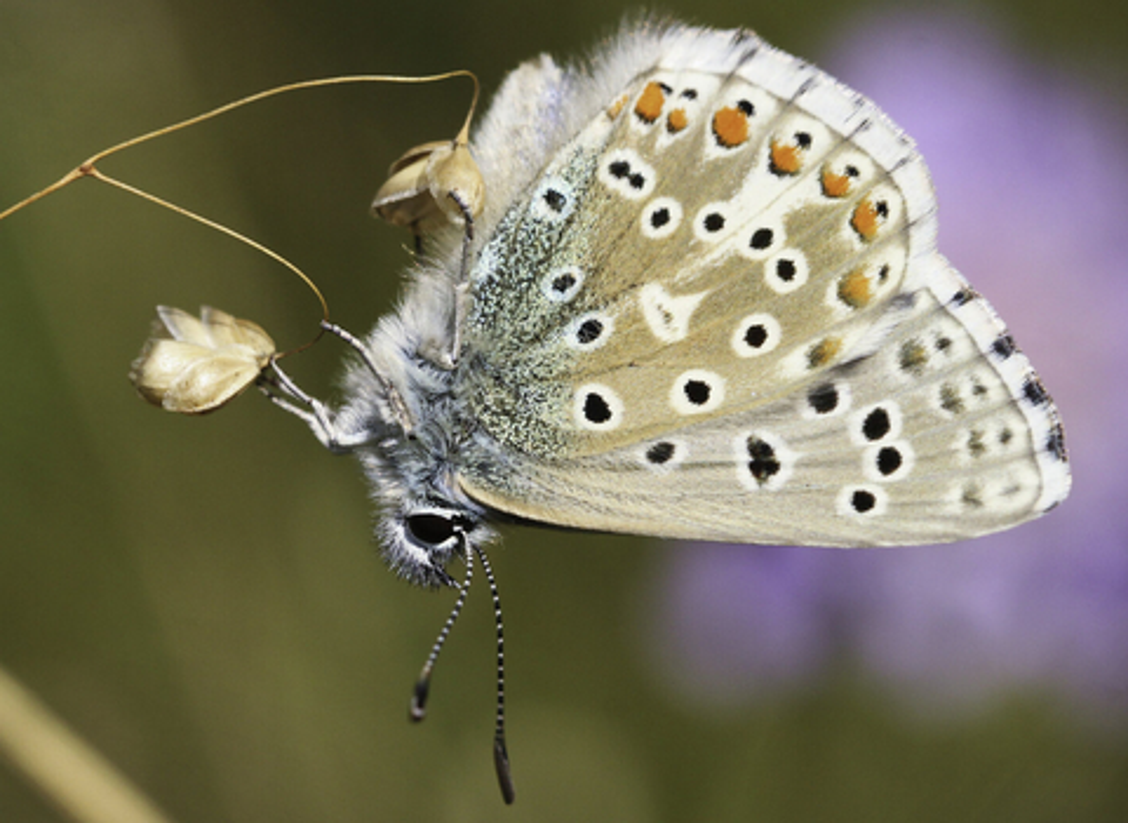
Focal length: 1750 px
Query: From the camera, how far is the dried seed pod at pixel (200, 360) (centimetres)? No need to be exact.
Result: Depth: 4 cm.
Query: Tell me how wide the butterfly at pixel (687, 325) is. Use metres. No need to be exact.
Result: Looks like 0.02 m.
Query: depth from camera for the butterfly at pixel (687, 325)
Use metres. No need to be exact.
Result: Estimated at 0.05 m.
